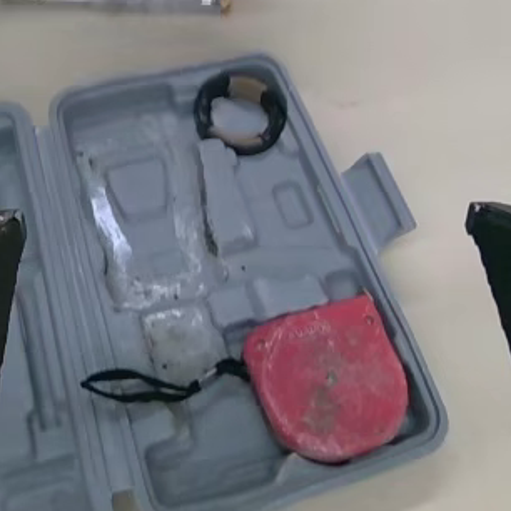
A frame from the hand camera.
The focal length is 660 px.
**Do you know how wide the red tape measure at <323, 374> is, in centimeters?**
6.0 cm.

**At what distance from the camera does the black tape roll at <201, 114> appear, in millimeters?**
325 mm.

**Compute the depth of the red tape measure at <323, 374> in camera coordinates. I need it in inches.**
10.3 in.

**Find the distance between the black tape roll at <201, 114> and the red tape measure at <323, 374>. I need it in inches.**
5.3 in.

